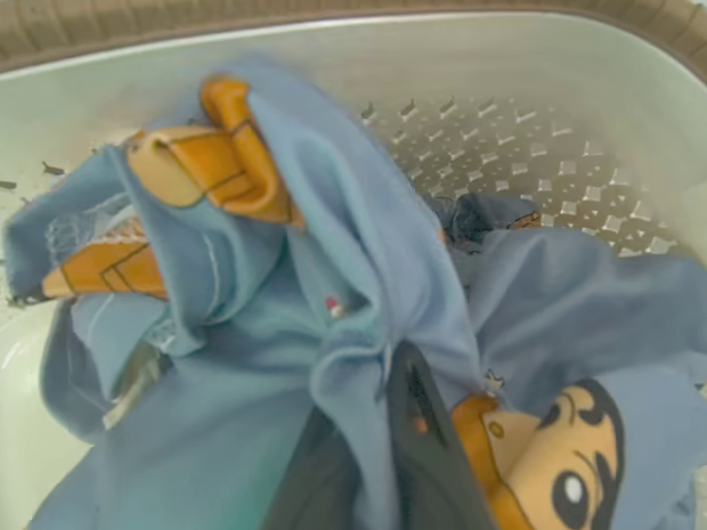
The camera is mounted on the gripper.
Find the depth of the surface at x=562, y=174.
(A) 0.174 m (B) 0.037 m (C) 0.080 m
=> (A) 0.174 m
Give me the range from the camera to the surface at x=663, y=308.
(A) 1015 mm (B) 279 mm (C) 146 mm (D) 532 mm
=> (C) 146 mm
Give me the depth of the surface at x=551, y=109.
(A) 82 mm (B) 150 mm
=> (B) 150 mm
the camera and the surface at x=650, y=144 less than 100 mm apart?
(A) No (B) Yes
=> (A) No
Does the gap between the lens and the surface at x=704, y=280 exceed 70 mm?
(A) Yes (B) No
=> (A) Yes
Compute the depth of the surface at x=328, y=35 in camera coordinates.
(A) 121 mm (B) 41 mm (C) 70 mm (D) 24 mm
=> (A) 121 mm
